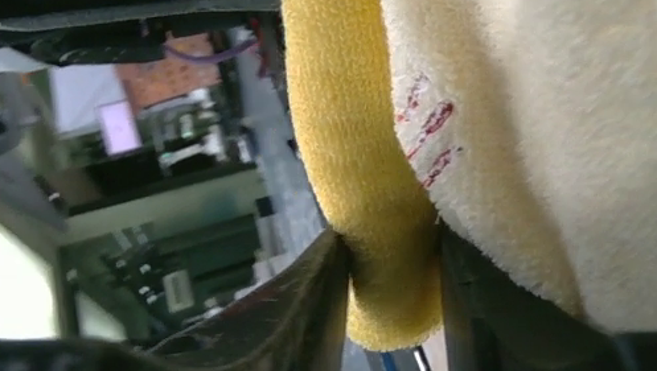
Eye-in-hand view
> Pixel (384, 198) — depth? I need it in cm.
12.6cm
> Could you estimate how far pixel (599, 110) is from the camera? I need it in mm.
79mm
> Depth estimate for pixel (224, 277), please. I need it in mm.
4407mm
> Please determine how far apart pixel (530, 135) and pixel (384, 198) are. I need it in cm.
4.1cm
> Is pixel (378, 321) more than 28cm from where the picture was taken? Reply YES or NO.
NO
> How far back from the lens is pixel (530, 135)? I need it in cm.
9.4cm
